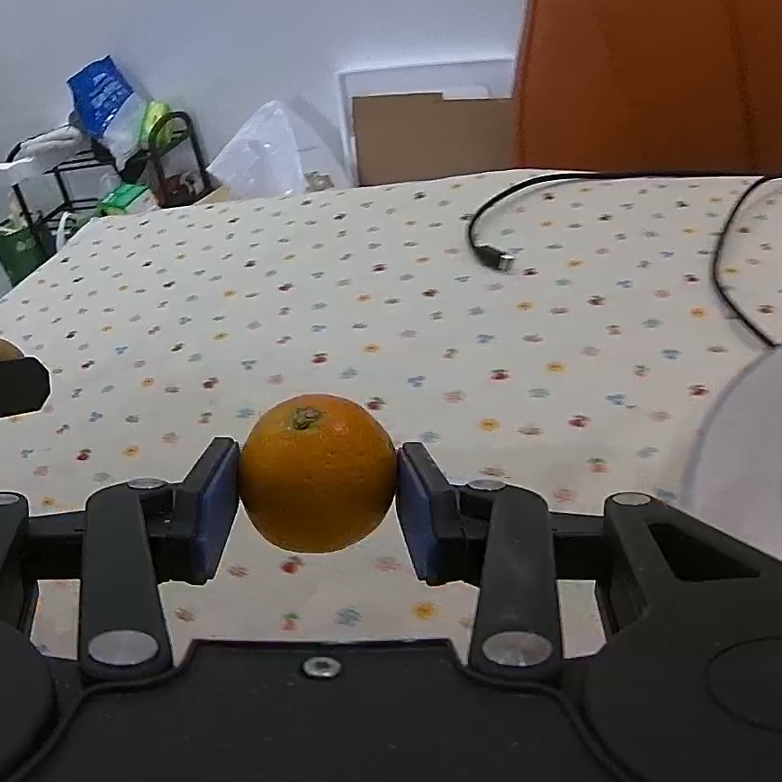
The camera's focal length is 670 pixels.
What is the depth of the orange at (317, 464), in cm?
13.7
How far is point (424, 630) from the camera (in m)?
0.194
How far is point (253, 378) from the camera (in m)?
0.330
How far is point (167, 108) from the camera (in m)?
1.810
